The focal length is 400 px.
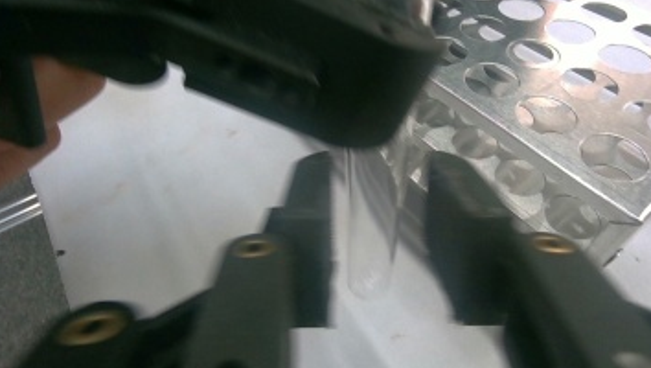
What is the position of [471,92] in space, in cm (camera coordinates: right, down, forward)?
(5.0, -3.1, 13.3)

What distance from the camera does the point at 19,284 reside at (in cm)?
95.0

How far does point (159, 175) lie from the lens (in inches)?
8.78

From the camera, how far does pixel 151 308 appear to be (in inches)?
6.89

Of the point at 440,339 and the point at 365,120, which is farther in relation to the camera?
the point at 440,339

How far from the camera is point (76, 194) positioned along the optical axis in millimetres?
221

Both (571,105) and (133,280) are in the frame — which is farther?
(133,280)

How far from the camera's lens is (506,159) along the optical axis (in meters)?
0.13

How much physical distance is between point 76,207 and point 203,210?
6.9 centimetres

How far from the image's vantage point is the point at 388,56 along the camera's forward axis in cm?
6.2

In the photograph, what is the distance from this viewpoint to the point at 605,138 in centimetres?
11.5

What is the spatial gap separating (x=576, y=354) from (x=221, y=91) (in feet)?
0.21

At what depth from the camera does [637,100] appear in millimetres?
124

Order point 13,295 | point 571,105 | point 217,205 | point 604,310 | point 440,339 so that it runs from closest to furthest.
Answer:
point 604,310
point 571,105
point 440,339
point 217,205
point 13,295

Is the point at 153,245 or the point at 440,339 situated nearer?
the point at 440,339

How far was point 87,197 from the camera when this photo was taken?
218 mm

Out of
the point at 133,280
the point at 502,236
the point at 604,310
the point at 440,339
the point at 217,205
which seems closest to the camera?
the point at 604,310

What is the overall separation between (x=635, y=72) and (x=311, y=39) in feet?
0.43

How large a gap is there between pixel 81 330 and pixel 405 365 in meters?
0.12

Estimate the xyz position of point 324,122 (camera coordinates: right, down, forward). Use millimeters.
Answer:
(0, -11, 70)

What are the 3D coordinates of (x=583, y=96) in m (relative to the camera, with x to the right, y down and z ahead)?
(0.086, -0.029, 0.127)

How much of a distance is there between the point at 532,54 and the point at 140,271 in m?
0.19
